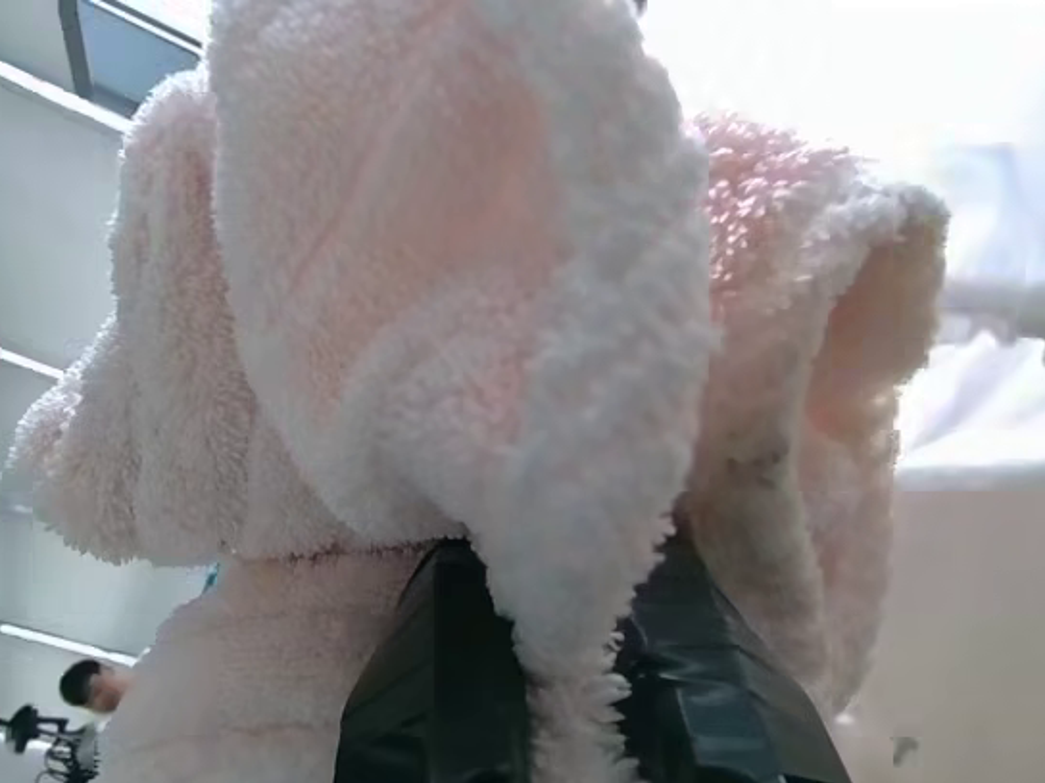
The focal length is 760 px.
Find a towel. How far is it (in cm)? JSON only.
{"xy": [435, 269], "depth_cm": 7.1}
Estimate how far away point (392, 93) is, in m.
0.070
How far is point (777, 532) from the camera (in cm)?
7.9
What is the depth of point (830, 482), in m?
0.089
